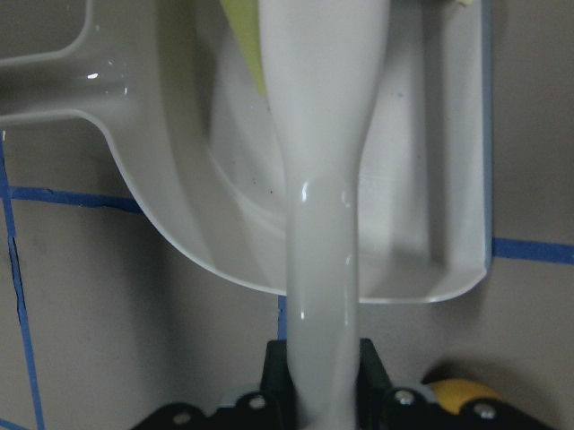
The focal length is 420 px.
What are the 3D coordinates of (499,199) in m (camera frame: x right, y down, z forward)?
(0.102, -0.008, 0.202)

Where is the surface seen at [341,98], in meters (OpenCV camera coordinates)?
(0.016, -0.036, 0.127)

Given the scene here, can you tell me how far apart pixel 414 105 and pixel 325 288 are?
4.58 inches

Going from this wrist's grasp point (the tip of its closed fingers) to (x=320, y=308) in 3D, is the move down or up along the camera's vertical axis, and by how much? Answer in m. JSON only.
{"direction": "up", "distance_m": 0.029}

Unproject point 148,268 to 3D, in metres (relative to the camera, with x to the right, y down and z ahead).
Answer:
(-0.096, 0.036, 0.287)

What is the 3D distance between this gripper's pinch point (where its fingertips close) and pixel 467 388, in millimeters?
95

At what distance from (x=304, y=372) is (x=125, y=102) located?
6.31 inches

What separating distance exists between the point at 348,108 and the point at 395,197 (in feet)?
0.314

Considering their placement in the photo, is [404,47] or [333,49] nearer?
[333,49]

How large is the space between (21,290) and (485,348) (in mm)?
344

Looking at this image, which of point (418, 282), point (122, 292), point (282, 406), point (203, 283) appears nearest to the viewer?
point (282, 406)

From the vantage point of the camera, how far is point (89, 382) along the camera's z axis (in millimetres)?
336

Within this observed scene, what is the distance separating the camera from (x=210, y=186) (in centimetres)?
22.1

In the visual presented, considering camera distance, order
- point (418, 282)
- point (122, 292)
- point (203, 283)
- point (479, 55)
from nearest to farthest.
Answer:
point (479, 55) → point (418, 282) → point (203, 283) → point (122, 292)

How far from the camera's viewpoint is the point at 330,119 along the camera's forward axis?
0.417ft

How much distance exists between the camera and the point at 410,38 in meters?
0.196

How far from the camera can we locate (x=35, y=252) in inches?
12.65

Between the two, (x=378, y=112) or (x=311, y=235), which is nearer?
(x=311, y=235)

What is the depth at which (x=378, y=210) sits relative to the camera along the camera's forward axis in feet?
0.711

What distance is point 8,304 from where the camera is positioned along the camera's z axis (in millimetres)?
348

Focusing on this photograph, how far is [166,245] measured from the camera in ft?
0.908

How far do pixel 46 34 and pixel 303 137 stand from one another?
234 mm

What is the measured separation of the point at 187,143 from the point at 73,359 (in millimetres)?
228

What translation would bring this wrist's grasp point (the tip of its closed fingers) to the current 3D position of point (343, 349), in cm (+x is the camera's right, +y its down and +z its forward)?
(0.5, -1.6, -3.0)

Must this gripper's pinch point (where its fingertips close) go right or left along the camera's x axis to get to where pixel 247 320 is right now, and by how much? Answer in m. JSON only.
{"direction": "left", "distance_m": 0.038}

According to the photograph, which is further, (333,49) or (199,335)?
(199,335)

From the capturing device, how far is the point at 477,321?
21.9 centimetres
